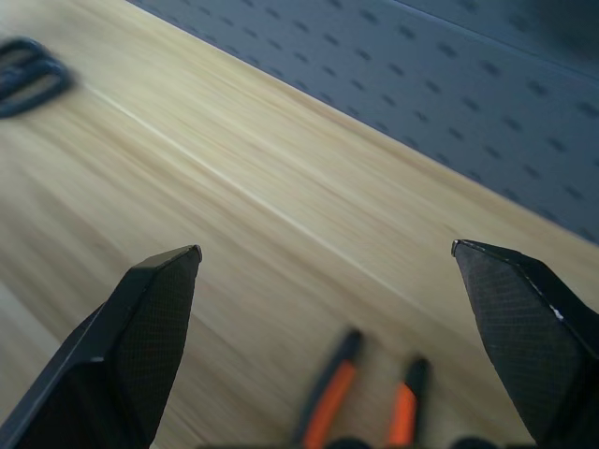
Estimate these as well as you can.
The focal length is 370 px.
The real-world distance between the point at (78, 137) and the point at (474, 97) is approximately 0.28 m.
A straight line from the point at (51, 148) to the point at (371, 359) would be 0.27 m long.
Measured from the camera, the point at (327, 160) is 0.28 m away.
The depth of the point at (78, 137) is 0.28 m.
